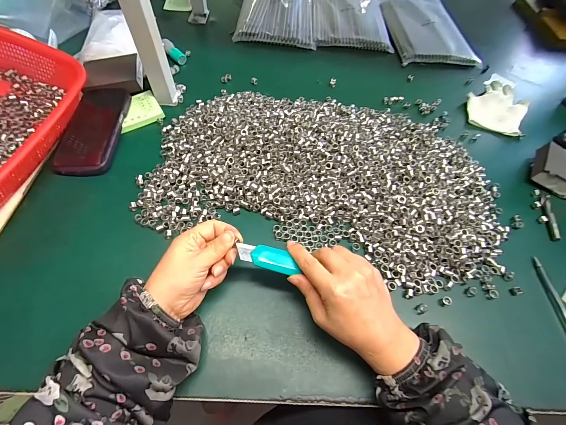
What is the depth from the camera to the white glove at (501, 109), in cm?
53.9
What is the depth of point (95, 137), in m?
0.420
